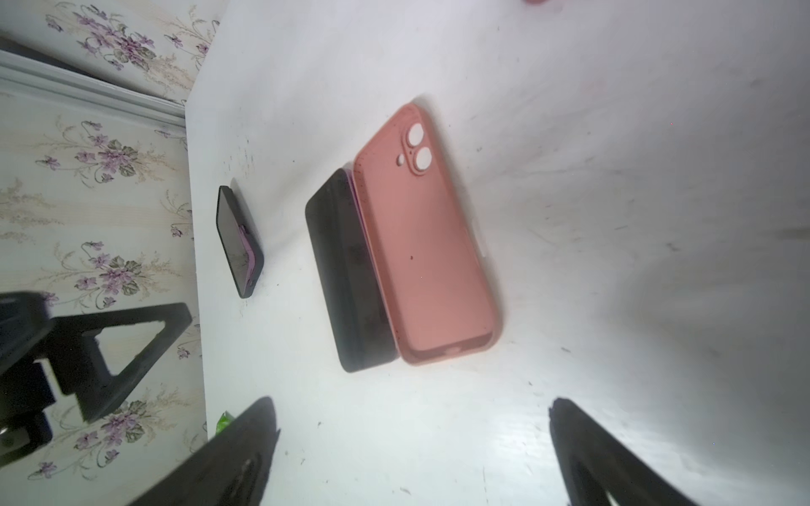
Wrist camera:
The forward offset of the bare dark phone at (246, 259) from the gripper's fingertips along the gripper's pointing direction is 9.7 inches.
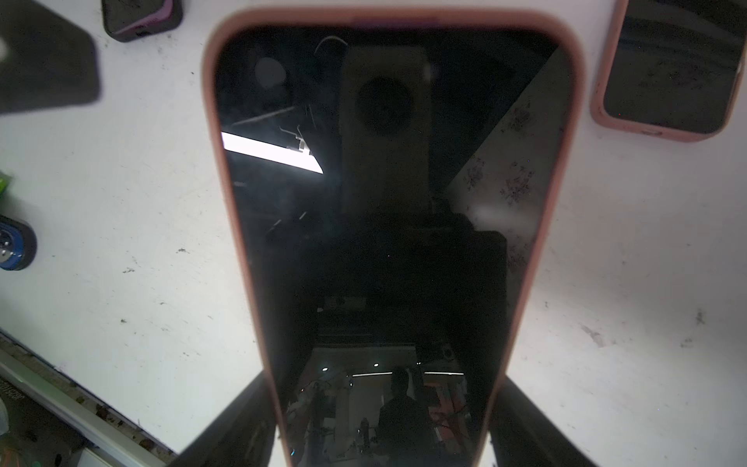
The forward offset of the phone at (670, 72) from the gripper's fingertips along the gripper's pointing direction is 5.1 inches.
